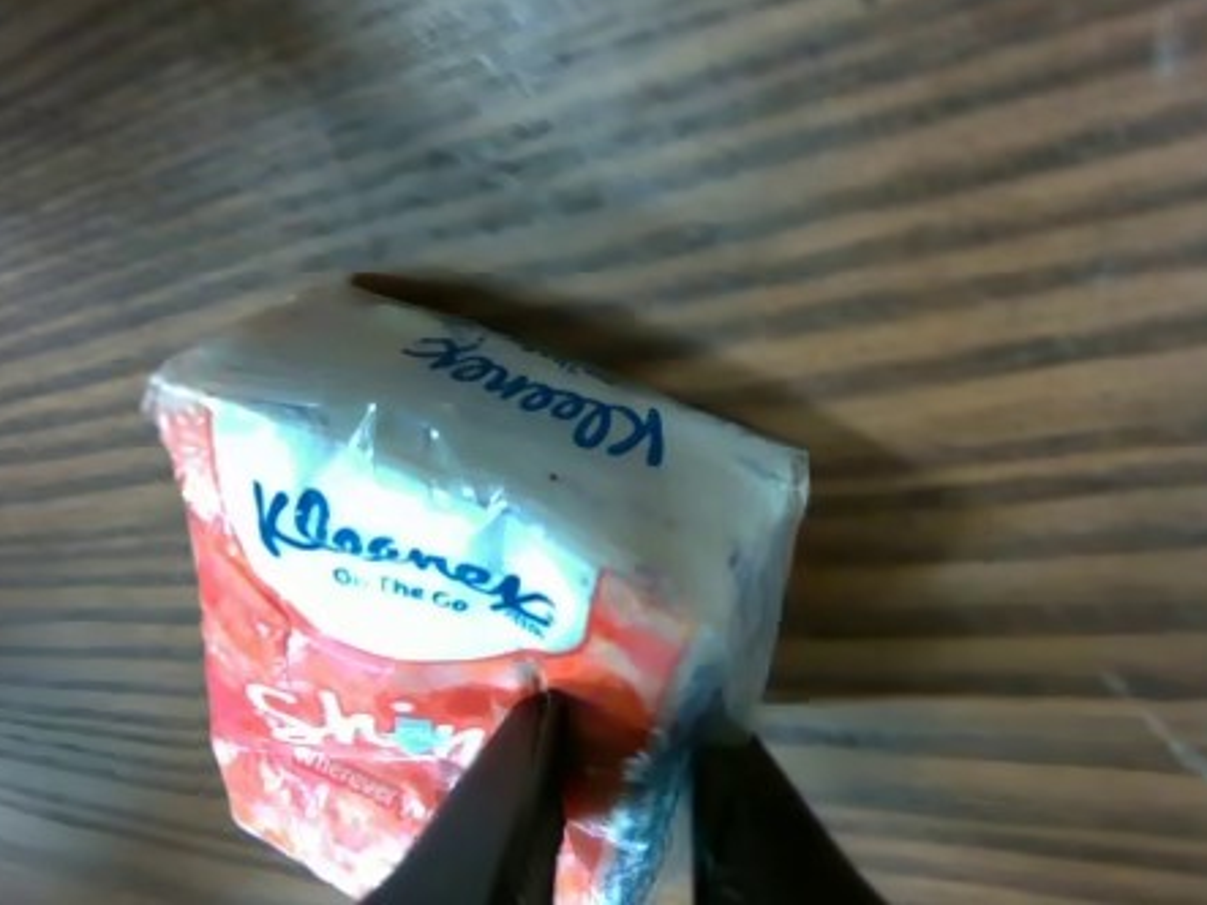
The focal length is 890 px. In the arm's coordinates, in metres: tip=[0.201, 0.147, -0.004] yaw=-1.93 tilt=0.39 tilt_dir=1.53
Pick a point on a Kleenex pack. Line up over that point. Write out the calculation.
Kleenex pack: pixel (459, 565)
Where the gripper would land: (624, 737)
Error right in the picture ≈ -0.012 m
Error up in the picture ≈ 0.027 m
Picture right, in the arm's axes = (cos(yaw), sin(yaw)) = (cos(-1.93), sin(-1.93)) = (-0.352, -0.936)
Picture up, in the arm's axes = (-sin(yaw), cos(yaw)) = (0.936, -0.352)
Move = error right · picture right + error up · picture up = -0.012 · (-0.352, -0.936) + 0.027 · (0.936, -0.352) = (0.029, 0.002) m
Target = tip + move = (0.201, 0.147) + (0.029, 0.002) = (0.230, 0.149) m
Distance to move = √(0.029² + 0.002²) = 0.029 m
Already lined up (within 0.02 m)? 0.029 ≥ 0.02, so no
